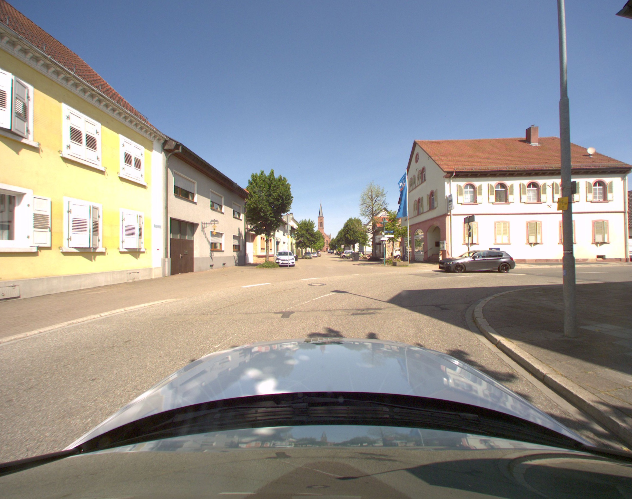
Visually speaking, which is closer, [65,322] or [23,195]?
[65,322]

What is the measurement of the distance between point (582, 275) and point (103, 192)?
22581 mm

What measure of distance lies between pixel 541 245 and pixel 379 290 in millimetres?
22230

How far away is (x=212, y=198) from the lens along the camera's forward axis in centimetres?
1786

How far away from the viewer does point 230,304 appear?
6.43 metres

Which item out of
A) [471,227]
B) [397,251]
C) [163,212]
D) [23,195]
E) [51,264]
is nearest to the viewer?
[23,195]

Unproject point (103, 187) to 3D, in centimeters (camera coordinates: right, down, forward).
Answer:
(-846, -235, 920)

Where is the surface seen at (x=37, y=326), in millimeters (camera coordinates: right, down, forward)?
(-5540, 1508, 4631)

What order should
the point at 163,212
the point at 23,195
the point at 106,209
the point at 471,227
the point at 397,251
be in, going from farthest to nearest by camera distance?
the point at 397,251, the point at 471,227, the point at 163,212, the point at 106,209, the point at 23,195

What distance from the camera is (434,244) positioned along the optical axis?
26.0 metres

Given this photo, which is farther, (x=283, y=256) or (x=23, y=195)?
(x=283, y=256)

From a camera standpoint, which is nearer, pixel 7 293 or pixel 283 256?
pixel 7 293

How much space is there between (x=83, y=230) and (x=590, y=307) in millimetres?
14593

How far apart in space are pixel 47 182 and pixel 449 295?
13087 mm

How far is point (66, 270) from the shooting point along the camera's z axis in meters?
7.89

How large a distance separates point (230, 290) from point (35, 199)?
618 centimetres

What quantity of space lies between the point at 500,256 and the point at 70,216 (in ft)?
68.0

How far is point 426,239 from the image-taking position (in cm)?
2628

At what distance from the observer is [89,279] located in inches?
338

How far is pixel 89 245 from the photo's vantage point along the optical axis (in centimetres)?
844

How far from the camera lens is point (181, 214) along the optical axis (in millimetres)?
13873

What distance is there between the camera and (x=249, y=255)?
26668 millimetres

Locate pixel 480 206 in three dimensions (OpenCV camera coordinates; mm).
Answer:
(14667, -3752, 21700)
